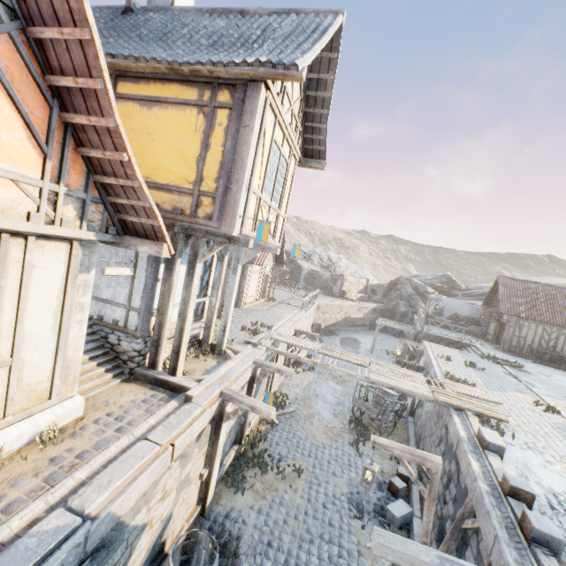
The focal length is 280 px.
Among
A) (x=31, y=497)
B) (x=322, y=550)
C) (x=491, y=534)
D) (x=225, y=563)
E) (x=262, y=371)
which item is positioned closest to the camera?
(x=31, y=497)

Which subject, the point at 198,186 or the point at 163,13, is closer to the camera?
the point at 198,186

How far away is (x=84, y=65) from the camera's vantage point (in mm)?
3330

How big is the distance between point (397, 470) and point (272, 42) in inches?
530

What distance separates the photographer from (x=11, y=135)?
11.0 ft

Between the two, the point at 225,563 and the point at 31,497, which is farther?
the point at 225,563

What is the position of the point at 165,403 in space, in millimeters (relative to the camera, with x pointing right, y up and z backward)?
(-2601, -2679, -6281)

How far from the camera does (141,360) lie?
7.21 meters

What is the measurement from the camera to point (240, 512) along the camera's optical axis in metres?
7.69

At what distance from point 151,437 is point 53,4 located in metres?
6.01

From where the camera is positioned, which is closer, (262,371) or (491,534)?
(491,534)

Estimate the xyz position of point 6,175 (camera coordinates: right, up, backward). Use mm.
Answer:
(-3300, 1283, -3379)

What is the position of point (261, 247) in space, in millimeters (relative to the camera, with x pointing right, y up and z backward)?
(-706, 1167, -9219)

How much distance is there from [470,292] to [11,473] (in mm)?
49109

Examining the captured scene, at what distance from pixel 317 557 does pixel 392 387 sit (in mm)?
5059

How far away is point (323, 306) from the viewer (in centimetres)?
3061

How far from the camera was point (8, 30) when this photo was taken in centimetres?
311

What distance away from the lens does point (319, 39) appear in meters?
6.16

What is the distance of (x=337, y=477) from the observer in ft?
31.9

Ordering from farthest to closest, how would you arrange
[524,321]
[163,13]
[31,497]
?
[524,321]
[163,13]
[31,497]

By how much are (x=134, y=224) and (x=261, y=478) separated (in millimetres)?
8497

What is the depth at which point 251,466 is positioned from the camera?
9.19 m

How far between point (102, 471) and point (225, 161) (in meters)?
5.72
